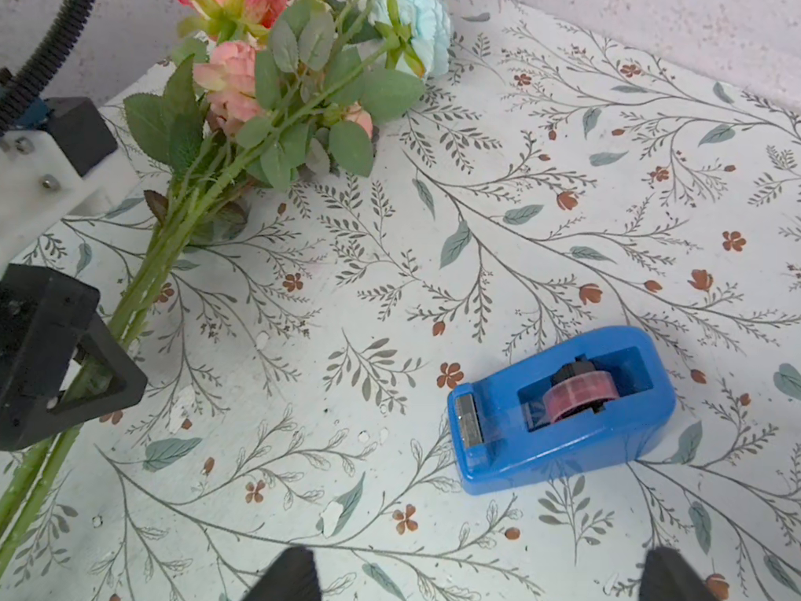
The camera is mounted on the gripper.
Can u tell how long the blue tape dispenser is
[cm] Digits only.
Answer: 11.4
